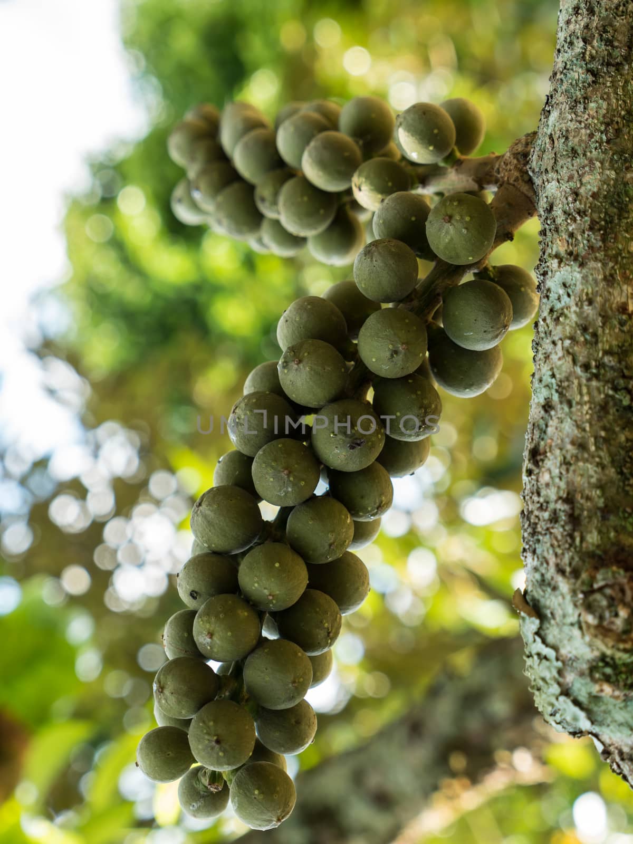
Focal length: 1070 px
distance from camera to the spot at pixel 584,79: 36 centimeters.
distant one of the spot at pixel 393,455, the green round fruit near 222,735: The spot at pixel 393,455.
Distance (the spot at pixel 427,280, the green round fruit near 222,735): 18 centimeters.
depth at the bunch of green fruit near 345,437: 37 centimeters.
